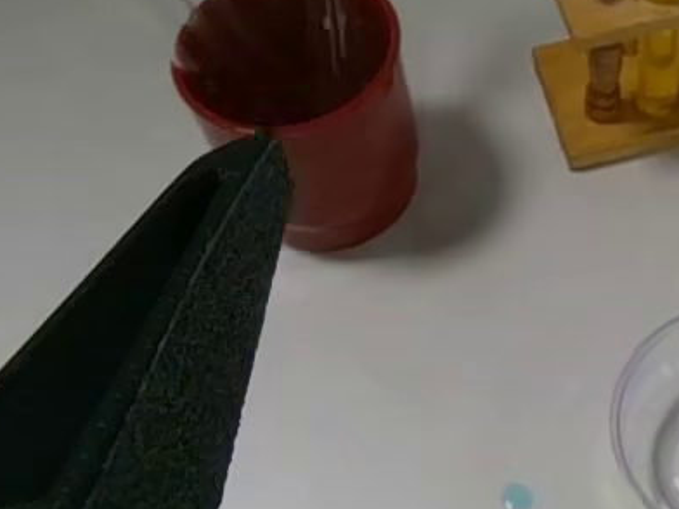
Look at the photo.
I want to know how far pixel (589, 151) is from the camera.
464 millimetres
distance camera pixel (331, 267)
472 millimetres
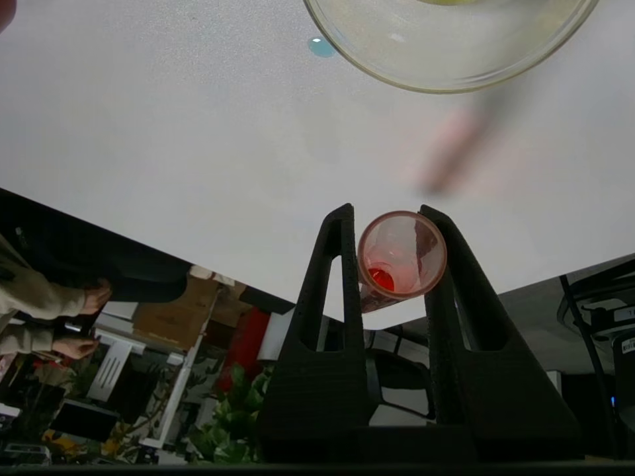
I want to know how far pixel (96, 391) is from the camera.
2628 millimetres
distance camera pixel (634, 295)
317 millimetres
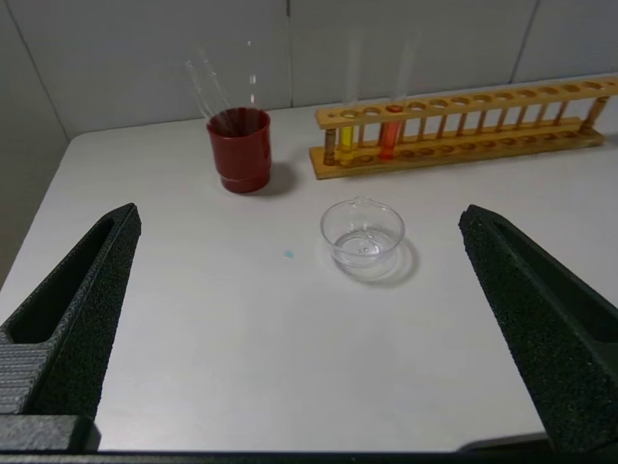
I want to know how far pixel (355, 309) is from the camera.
425 millimetres
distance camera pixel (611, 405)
74 millimetres
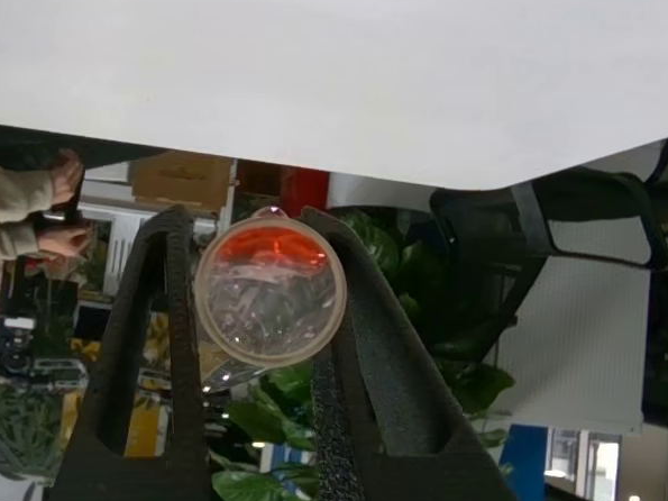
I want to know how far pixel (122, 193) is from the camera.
2740 millimetres
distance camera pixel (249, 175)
3703 millimetres
